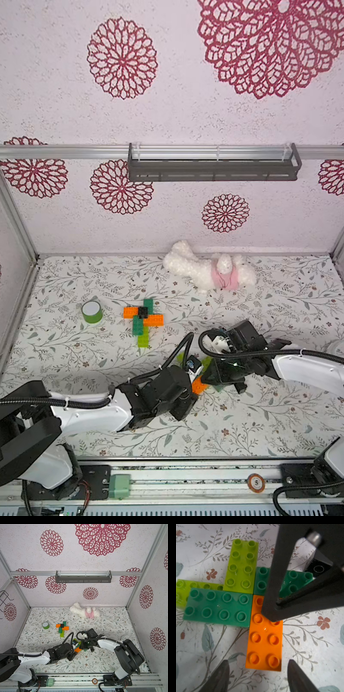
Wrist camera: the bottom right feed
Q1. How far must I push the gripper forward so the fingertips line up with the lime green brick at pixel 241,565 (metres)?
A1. Around 0.064m.

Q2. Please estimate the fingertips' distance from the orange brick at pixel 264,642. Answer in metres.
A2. Around 0.018m.

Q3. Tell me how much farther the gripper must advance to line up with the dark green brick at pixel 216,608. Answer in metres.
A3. Around 0.030m.

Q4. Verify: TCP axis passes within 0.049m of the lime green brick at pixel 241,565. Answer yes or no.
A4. No.

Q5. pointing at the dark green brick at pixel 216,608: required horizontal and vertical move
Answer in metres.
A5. 0.042m to the left, 0.036m up.

